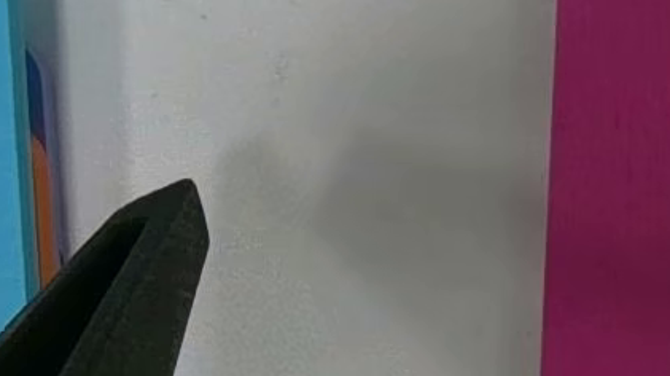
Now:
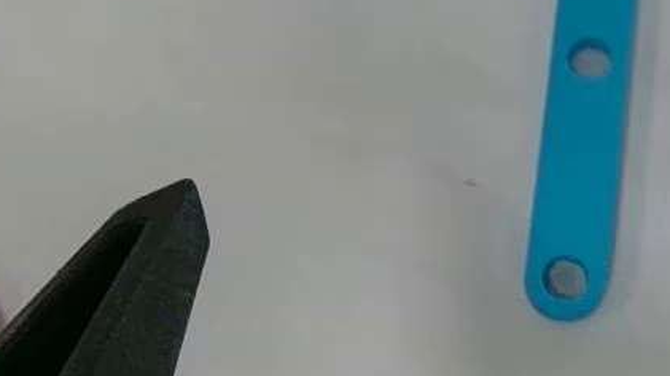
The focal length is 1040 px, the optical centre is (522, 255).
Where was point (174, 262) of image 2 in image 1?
on the gripper
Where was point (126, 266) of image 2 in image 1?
on the gripper
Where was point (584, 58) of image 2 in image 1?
out of view
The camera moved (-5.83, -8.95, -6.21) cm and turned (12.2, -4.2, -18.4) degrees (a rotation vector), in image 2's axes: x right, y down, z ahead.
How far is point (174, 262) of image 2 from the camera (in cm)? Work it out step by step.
Match in image 1: it moves with the camera, so can't triangulate
Depth by eye ~ 11.6 cm
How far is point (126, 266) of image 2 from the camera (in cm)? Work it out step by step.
Match in image 1: it moves with the camera, so can't triangulate
Depth by eye ~ 10.7 cm
